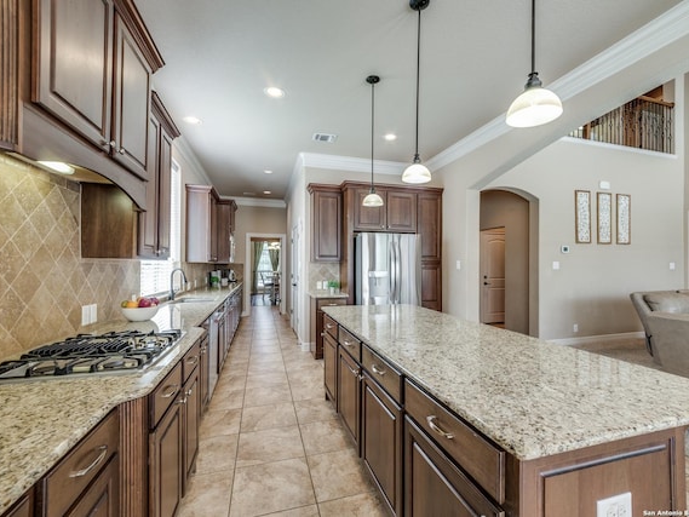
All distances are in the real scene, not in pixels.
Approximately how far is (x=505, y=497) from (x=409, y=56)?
2841mm

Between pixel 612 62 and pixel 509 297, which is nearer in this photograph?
pixel 612 62

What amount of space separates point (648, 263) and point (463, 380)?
6669 millimetres

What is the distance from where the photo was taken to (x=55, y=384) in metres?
1.20

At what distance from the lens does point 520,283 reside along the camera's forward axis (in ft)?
18.5

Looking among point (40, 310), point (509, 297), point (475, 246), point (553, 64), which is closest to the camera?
point (40, 310)

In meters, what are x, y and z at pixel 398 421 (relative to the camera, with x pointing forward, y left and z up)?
(1.42, -0.24, -0.71)

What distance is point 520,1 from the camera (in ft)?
6.58

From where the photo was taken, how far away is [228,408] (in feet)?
9.99

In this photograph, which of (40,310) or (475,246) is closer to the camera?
(40,310)

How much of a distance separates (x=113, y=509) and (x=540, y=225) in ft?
18.5

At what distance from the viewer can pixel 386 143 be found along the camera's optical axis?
14.8 feet

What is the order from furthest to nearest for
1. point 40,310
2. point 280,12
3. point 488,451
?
point 280,12 → point 40,310 → point 488,451

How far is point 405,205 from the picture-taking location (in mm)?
4971

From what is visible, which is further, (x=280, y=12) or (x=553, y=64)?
(x=553, y=64)

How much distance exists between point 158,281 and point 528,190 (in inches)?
208

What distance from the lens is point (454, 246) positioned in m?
4.85

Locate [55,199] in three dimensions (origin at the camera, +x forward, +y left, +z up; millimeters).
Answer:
(1818, 1534, 317)

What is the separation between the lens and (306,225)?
5037 mm

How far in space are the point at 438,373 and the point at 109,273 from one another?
2.39 meters

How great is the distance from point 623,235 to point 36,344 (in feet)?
24.2

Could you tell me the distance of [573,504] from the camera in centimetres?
82

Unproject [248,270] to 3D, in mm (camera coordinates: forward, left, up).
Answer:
(8234, 2346, -296)
